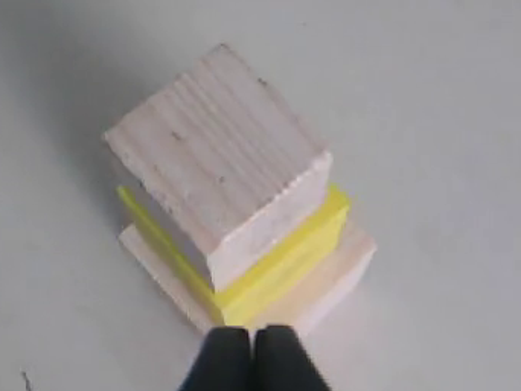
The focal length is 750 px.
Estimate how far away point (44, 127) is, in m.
0.43
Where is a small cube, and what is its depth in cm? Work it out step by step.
Position in the image: (217, 157)
Endpoints: (155, 219), (286, 106)
Size in pixels = √((286 - 155)² + (219 - 106)²) = 173 px
Real size ≈ 5.0 cm
Depth = focal length · real size / size in pixels = 750 · 5.0 / 173 = 21.7 cm
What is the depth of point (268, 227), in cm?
22.7
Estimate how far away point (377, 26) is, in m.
0.44
